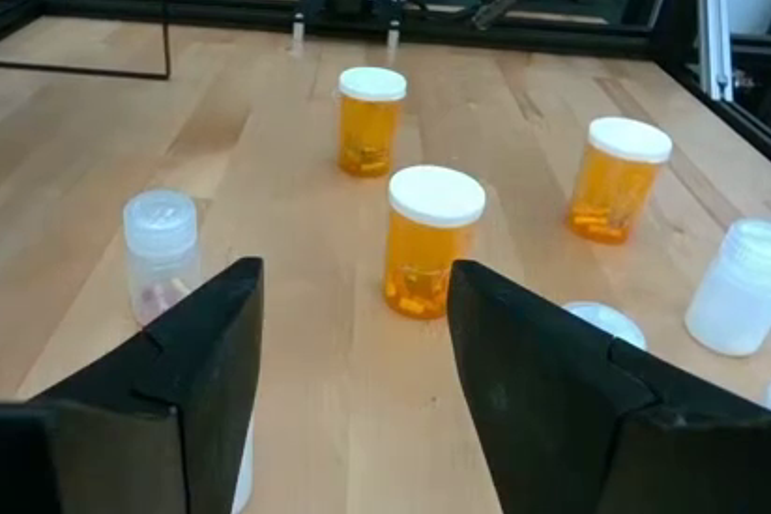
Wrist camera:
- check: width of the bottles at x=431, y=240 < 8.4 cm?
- Yes.
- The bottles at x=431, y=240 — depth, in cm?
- About 28.2 cm.
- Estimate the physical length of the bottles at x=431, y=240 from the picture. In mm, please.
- I'd guess 77 mm.
